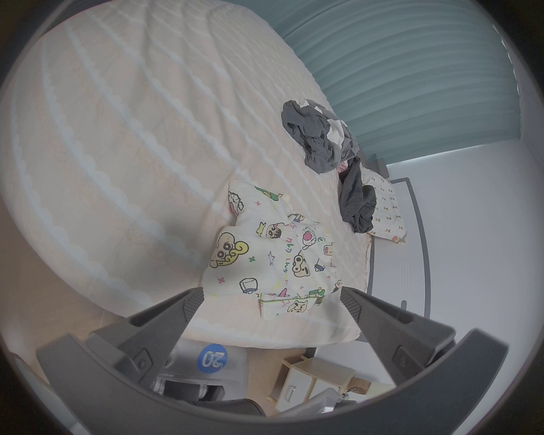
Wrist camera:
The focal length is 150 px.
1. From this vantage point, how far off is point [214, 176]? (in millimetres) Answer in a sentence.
From where the picture was taken, point [214, 176] is about 208 millimetres away.
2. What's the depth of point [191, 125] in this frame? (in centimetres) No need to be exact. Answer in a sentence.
Looking through the camera, point [191, 125] is about 18 centimetres away.
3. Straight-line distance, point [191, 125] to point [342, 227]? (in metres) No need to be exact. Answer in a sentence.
distance from point [191, 125] to point [342, 227] is roughly 0.59 metres
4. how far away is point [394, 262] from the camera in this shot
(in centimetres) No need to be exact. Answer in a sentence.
The distance between the lens and point [394, 262] is 88 centimetres.
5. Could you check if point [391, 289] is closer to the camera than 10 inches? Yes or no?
No.
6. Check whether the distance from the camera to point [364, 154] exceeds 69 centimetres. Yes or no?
Yes.
